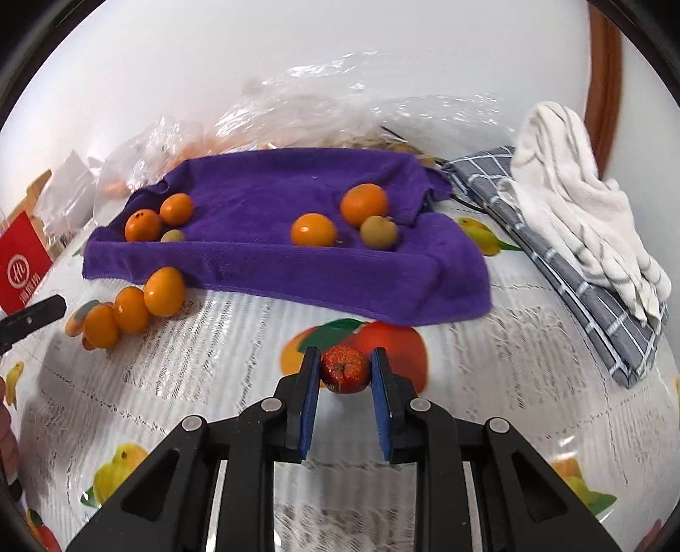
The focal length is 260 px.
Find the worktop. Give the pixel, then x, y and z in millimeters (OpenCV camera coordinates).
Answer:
(177, 381), at (-102, 57, 128)

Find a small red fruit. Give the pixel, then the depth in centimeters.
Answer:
(343,370), 10.8 centimeters

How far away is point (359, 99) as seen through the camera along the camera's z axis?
298 mm

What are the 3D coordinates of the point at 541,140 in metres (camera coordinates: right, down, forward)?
(0.248, -0.187, 0.220)

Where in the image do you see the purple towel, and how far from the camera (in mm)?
(273, 271), 160 mm

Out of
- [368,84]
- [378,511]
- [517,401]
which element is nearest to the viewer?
[378,511]

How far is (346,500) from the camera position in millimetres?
90

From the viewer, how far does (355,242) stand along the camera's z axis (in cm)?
20.4

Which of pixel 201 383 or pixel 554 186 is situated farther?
pixel 554 186

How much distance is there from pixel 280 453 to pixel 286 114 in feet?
1.355

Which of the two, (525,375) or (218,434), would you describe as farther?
(525,375)

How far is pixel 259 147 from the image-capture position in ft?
1.027

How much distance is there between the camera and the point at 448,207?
0.872 feet

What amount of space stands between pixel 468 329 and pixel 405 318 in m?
0.044

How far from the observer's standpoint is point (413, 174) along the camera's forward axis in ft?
0.831

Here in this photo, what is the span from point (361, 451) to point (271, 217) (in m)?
0.210

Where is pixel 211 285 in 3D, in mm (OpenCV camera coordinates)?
(-98, -2, 174)

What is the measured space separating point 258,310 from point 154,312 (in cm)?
7.7

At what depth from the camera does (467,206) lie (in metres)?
0.272

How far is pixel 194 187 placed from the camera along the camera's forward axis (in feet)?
0.987
